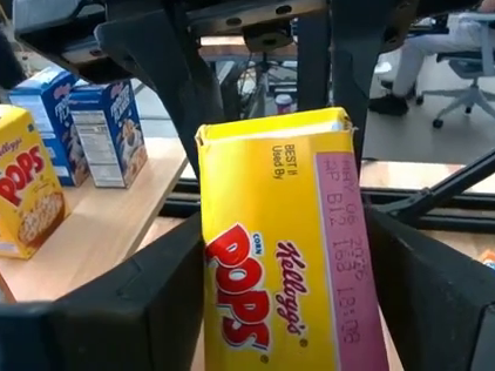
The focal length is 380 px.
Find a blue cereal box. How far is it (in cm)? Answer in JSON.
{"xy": [101, 102], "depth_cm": 38.0}
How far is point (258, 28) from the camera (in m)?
0.160
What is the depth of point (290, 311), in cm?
8.1
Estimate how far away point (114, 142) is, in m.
0.408
